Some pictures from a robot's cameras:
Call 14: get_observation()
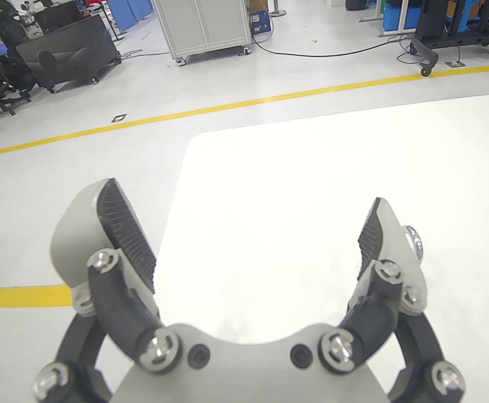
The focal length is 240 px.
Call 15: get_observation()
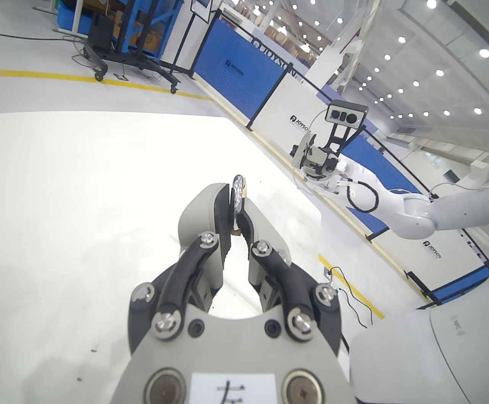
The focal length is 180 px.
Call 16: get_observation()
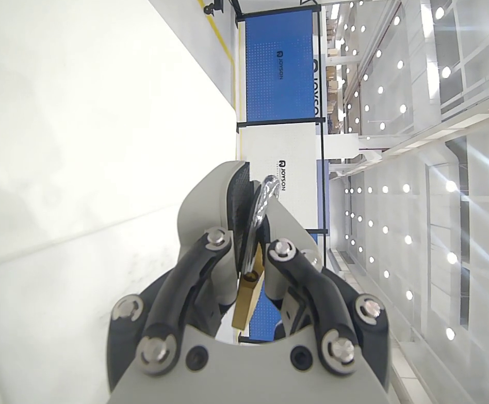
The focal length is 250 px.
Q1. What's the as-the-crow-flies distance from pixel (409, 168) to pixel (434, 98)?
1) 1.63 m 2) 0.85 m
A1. 1

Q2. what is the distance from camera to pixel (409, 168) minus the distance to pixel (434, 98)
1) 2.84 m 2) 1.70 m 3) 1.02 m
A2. 3

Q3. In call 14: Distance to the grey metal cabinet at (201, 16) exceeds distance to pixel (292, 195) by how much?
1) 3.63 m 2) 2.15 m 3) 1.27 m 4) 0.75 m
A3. 2

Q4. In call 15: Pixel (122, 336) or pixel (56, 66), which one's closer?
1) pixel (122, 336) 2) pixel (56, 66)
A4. 1

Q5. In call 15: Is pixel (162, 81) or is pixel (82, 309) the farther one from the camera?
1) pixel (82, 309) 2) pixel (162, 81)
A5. 2

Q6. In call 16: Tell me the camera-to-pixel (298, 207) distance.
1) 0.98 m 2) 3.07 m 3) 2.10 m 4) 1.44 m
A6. 2

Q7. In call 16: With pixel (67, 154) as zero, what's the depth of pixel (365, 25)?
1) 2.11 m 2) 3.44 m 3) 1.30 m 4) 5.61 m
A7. 4

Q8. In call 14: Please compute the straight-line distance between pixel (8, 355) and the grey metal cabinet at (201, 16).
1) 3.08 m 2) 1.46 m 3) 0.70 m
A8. 1

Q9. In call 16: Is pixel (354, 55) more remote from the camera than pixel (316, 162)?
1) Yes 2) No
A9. 1

